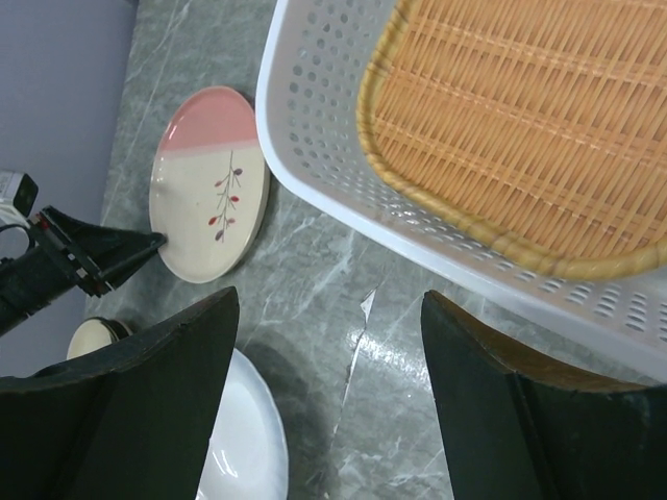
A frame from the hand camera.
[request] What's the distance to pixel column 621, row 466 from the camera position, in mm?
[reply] 46 millimetres
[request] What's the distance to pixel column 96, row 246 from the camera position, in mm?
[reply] 446 millimetres
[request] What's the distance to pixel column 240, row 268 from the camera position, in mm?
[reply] 411 millimetres
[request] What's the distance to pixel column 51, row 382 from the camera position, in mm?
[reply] 63 millimetres
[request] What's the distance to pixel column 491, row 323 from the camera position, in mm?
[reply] 258 millimetres
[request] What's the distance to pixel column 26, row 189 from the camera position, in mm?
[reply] 448 millimetres
